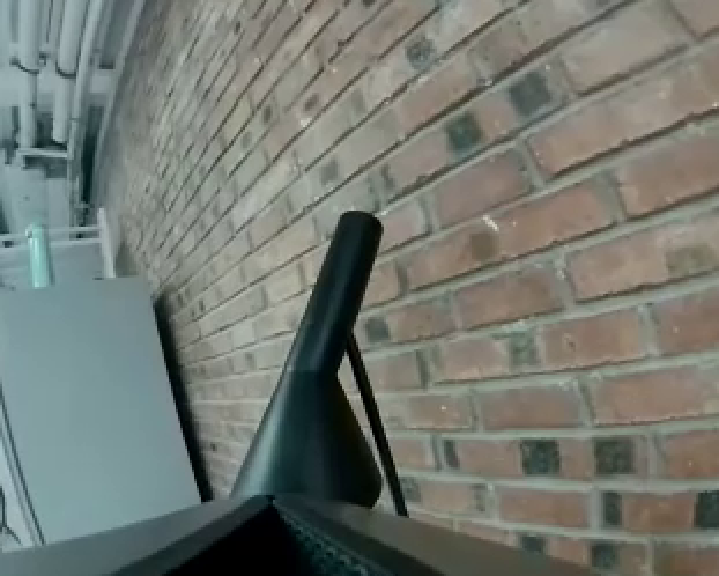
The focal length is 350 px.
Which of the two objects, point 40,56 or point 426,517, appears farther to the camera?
point 40,56

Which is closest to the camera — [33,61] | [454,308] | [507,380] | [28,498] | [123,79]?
[507,380]

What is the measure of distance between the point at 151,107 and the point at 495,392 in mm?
1253

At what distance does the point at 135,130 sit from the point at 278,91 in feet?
3.098

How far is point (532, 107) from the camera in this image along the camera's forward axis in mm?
316

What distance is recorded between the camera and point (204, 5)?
0.677 meters

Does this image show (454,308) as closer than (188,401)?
Yes

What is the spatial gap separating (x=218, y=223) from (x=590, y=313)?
700 millimetres

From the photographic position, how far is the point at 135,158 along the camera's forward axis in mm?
1127

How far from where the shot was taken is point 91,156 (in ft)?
5.896

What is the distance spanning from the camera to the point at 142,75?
1011 millimetres

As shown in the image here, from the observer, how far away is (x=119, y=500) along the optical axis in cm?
69.7

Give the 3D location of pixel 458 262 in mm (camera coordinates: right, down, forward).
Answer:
(110, -28, 390)

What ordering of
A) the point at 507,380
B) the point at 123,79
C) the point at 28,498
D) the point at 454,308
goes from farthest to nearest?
the point at 123,79 > the point at 28,498 > the point at 454,308 > the point at 507,380

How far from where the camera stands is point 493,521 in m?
0.371

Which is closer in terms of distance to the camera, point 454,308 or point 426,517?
point 454,308

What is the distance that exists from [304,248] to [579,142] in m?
0.395

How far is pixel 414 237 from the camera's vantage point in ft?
1.387

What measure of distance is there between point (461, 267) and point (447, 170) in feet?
0.351

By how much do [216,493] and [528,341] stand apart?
1.070 metres

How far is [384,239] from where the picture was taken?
0.451 metres

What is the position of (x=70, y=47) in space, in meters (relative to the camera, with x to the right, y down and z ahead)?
(-1.040, -0.976, 0.917)

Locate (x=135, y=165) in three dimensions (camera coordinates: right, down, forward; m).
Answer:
(-0.842, -0.500, 1.141)
